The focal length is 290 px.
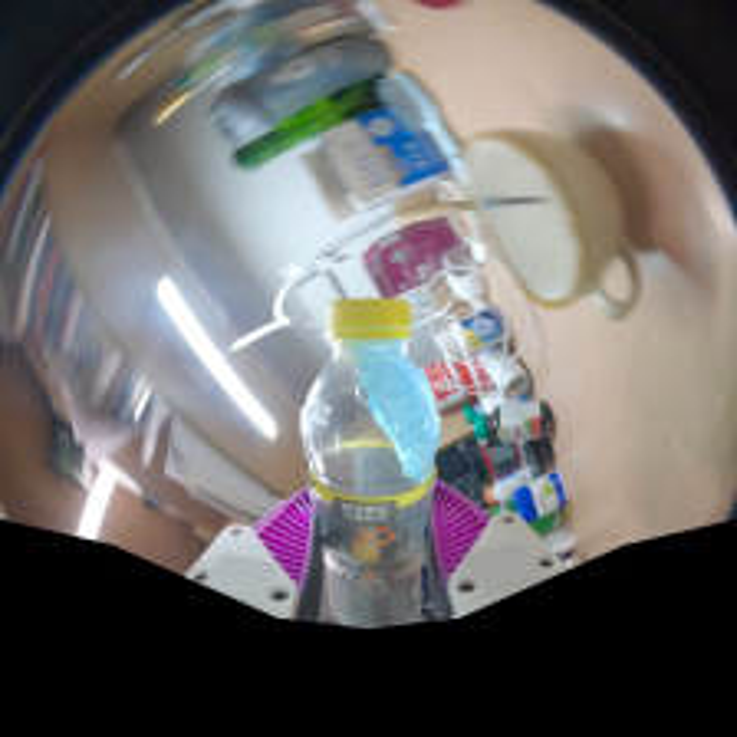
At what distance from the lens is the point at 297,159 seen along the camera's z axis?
1.537 ft

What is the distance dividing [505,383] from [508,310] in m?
0.105

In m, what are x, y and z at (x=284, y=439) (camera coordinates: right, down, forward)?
(-0.176, 0.148, 0.559)

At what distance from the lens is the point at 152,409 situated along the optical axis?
391mm

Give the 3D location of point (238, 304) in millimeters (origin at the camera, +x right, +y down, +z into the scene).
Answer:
(-323, -154, 643)

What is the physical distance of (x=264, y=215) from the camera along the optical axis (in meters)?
0.532

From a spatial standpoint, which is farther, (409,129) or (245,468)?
(245,468)

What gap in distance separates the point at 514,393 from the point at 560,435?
0.102 meters

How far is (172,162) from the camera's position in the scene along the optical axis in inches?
15.76

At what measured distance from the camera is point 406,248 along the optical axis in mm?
408

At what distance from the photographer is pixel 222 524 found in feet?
2.093

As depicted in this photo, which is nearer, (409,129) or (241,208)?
(409,129)

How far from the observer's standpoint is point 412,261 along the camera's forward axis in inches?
16.89

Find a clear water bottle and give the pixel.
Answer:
(370, 445)

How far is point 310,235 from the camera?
1.869 feet

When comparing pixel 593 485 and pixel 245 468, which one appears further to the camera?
pixel 245 468

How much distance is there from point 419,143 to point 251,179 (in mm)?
395

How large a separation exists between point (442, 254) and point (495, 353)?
0.586 ft
